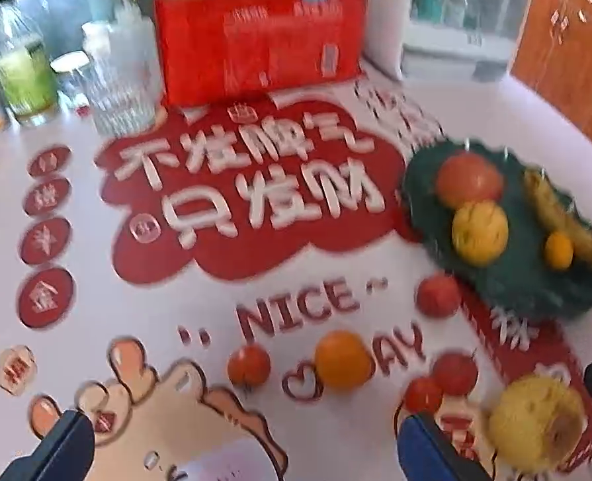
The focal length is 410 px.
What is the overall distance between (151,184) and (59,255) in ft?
0.373

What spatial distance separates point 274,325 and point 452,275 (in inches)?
6.44

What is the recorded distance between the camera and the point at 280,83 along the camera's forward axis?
50.3cm

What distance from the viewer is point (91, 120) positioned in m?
0.459

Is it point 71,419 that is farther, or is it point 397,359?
point 397,359

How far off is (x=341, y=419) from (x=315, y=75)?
0.438m

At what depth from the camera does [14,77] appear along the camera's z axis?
1.303 feet

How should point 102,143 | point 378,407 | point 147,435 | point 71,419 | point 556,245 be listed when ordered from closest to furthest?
point 71,419, point 147,435, point 378,407, point 556,245, point 102,143

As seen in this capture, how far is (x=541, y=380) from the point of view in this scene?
0.222 m

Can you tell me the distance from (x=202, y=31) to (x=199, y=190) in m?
0.189

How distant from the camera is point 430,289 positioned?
0.290m

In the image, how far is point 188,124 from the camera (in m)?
0.455

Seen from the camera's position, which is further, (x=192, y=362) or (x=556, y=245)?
(x=556, y=245)

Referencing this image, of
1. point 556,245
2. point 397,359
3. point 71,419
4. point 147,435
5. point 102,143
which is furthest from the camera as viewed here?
point 102,143

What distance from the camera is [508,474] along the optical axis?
223 millimetres

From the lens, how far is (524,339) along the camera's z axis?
0.985 feet

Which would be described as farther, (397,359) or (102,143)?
(102,143)

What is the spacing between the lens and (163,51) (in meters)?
0.415

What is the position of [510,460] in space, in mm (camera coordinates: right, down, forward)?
(147, 135, 212)

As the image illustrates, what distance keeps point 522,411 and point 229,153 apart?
1.162ft

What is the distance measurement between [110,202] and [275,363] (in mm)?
223

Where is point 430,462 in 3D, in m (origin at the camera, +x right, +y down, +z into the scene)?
(0.035, 0.053, 0.086)

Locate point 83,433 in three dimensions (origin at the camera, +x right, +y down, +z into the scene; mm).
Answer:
(-57, 51, 90)
